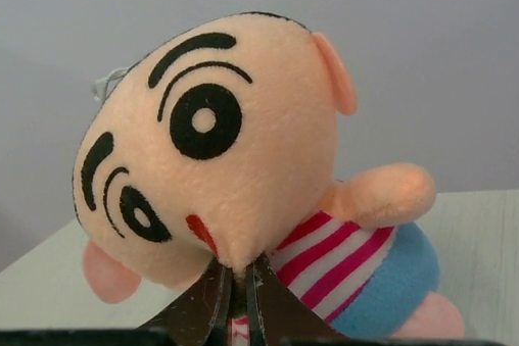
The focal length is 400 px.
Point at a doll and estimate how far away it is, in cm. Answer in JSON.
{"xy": [207, 151], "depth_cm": 11.5}
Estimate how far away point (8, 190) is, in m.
0.652
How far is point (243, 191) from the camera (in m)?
0.114
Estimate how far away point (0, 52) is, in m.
0.530
